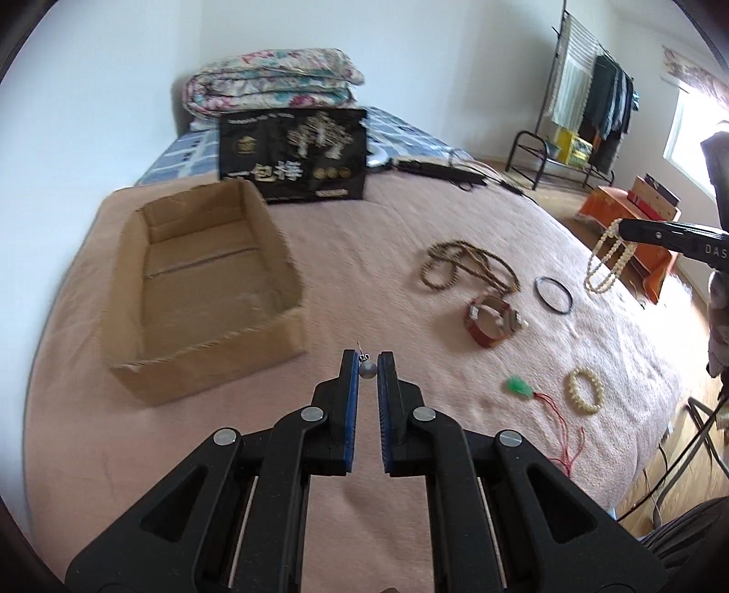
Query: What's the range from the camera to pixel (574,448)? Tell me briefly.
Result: 18.0 cm, roughly.
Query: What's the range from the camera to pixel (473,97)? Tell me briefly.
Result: 157.9 cm, roughly.
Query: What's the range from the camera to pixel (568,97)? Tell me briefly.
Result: 128.3 cm, roughly.
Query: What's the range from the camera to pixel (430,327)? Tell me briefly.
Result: 27.3 cm, roughly.
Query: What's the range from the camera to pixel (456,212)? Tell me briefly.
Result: 46.4 cm, roughly.
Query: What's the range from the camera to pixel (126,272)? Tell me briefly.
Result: 21.7 cm, roughly.
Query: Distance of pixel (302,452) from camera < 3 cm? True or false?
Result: False
